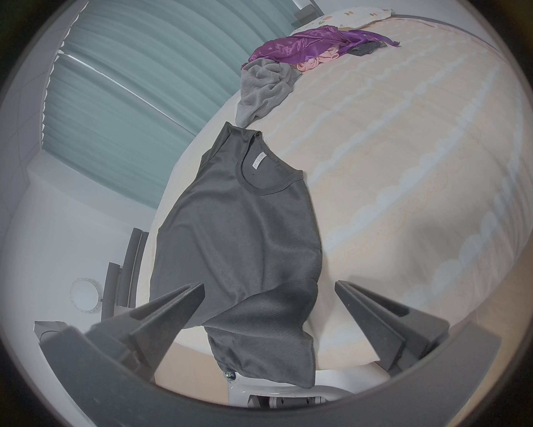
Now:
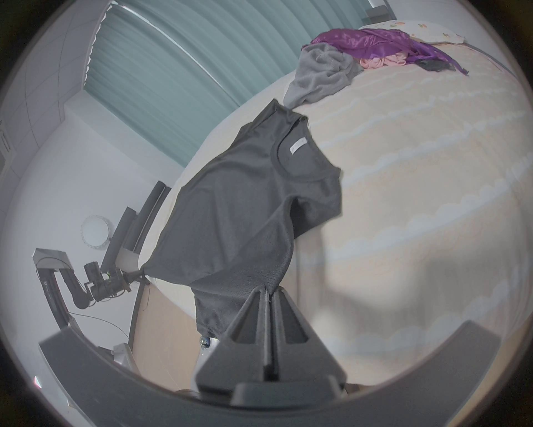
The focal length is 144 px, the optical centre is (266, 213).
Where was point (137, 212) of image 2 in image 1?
[121, 265]
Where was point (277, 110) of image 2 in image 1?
[232, 132]
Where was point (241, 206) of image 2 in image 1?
[222, 231]
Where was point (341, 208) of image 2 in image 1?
[313, 206]
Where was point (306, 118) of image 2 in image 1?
[259, 132]
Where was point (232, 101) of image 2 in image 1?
[188, 133]
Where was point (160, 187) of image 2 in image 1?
[137, 234]
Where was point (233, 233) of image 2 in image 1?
[222, 259]
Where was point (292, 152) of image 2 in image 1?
[255, 167]
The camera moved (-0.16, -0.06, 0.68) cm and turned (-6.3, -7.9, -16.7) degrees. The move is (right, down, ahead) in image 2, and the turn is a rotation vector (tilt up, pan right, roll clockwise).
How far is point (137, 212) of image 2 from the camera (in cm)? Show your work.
Same point in image 1: (121, 265)
Lens distortion: too large to triangulate
Estimated depth ≈ 175.8 cm
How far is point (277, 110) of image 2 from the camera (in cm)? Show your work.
Same point in image 1: (232, 132)
Lens distortion: too large to triangulate
Estimated depth ≈ 33.0 cm
